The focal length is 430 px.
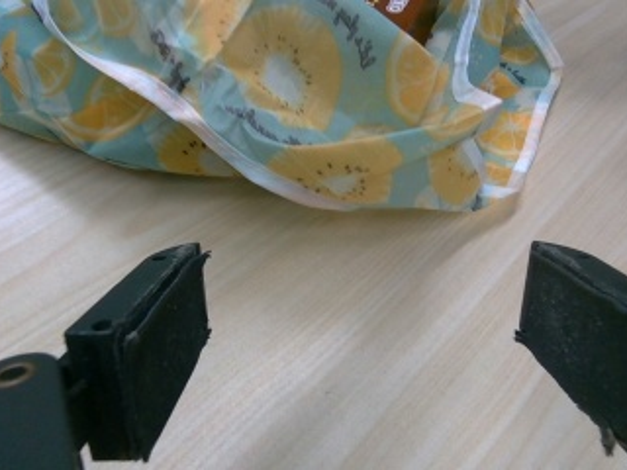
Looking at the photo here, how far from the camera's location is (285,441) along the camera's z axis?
14.3cm

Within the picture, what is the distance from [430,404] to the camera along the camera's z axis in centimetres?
15.3

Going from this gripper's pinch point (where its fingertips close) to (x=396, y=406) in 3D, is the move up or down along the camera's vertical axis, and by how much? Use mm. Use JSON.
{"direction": "down", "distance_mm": 54}

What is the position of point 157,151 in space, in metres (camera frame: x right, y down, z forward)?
(-0.067, -0.036, 0.187)

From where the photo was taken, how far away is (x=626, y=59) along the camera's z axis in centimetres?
31.9

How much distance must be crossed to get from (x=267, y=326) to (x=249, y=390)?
26mm

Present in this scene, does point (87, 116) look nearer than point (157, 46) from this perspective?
No

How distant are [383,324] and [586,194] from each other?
14.4 cm

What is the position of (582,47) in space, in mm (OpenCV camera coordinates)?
(214, -149, 326)

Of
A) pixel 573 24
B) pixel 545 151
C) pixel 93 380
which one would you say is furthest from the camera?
pixel 573 24

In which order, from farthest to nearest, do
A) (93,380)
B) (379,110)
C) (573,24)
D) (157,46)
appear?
(573,24) > (379,110) > (157,46) > (93,380)

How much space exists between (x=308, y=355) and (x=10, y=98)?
17.6cm

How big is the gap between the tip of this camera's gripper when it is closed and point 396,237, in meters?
0.091

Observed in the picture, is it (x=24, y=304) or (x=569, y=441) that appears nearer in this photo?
(x=569, y=441)

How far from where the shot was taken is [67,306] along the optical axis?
0.562 feet

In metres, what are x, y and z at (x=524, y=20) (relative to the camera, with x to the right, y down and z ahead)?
(0.147, -0.150, 0.288)

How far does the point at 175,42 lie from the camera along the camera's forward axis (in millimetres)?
136

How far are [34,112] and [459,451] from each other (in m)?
0.220

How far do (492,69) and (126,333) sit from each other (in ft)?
0.688

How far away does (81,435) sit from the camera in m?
0.066

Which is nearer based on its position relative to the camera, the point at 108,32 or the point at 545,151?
the point at 108,32

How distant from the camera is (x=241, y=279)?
7.19 inches

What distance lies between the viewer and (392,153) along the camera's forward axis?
0.143m

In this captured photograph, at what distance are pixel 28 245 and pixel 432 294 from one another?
0.578 feet

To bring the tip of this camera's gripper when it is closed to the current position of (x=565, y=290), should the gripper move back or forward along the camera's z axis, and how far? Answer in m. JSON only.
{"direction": "back", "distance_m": 0.032}

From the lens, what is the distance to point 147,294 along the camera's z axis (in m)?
0.075

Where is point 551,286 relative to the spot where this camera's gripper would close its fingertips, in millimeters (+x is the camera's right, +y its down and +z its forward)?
(34, 3, -28)
